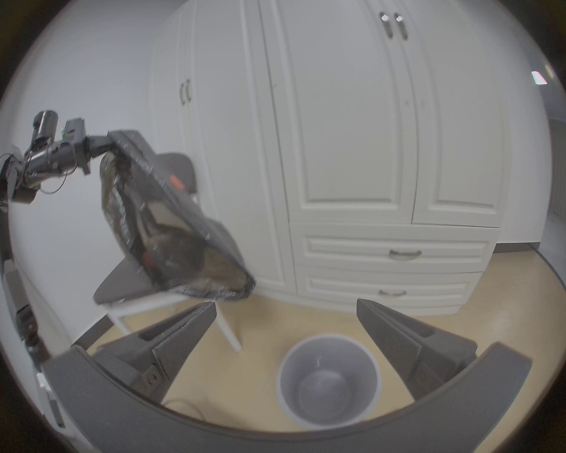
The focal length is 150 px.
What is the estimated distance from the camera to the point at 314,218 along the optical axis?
495 millimetres

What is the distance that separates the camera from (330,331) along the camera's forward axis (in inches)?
21.68

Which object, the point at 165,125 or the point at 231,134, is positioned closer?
the point at 231,134

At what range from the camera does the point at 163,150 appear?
645mm

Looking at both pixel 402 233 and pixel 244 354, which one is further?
pixel 244 354

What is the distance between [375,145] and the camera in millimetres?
339

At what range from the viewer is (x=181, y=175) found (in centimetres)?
56.3

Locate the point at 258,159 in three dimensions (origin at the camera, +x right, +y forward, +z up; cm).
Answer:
(-8.0, 48.1, 22.6)

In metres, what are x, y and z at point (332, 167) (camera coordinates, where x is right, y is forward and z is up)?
(0.142, 0.409, 0.172)

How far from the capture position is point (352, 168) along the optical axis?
15.33 inches

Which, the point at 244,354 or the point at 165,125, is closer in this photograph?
the point at 244,354

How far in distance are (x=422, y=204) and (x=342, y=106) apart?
354mm

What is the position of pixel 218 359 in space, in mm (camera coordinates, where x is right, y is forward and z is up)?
(-264, 471, -539)

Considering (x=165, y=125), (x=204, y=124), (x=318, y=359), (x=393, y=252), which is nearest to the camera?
(x=318, y=359)

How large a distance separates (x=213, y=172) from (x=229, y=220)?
0.694 ft

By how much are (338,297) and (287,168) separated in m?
0.544

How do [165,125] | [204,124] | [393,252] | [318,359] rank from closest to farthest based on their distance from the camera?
1. [318,359]
2. [393,252]
3. [204,124]
4. [165,125]

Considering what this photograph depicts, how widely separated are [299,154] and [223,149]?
29.8 cm

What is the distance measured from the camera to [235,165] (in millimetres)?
523

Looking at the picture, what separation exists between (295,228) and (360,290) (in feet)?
1.170

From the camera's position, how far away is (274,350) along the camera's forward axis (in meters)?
0.511

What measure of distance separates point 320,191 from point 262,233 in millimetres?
283

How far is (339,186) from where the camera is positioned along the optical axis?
0.425 meters
